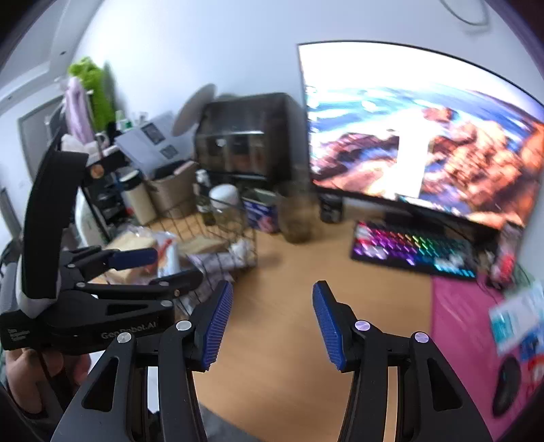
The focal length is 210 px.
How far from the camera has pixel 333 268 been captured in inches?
15.75

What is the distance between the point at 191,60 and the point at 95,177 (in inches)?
21.02

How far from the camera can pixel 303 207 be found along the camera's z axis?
16.25 inches

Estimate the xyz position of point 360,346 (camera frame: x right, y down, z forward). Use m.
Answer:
(0.035, 0.046, 0.067)

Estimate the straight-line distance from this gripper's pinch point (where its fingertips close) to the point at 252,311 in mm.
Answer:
237

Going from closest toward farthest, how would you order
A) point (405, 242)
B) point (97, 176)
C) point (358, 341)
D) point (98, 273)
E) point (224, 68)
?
point (358, 341), point (98, 273), point (405, 242), point (97, 176), point (224, 68)

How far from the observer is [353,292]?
0.345m

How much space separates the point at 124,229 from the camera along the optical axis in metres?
0.657

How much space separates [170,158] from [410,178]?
0.678 metres

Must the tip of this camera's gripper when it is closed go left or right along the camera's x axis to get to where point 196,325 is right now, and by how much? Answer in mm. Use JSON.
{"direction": "left", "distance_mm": 33}

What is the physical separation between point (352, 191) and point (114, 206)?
112.8 cm

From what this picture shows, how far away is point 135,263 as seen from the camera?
0.177 m

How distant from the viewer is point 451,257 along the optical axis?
0.323 m

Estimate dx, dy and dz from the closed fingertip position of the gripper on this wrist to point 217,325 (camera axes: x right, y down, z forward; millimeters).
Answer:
(-25, 7, -45)

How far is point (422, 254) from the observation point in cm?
35.4

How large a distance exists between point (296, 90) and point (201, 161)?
347mm

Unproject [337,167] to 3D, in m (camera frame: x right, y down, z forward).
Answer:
(0.135, -0.124, 0.401)

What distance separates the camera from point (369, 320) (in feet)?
0.962

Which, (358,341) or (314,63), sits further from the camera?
(314,63)

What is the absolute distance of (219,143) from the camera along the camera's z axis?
1.661 feet

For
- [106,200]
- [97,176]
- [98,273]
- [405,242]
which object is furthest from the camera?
[106,200]

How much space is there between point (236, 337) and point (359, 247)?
295 millimetres

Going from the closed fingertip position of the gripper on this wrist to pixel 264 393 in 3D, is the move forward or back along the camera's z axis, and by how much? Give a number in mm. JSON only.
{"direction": "forward", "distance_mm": 92}

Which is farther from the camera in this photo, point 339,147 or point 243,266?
point 243,266

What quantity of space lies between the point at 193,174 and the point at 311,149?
37.4 centimetres

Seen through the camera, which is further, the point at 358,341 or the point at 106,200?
the point at 106,200

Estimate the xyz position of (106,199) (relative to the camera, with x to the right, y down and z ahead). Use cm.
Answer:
(-88.8, -15.9, 86.7)
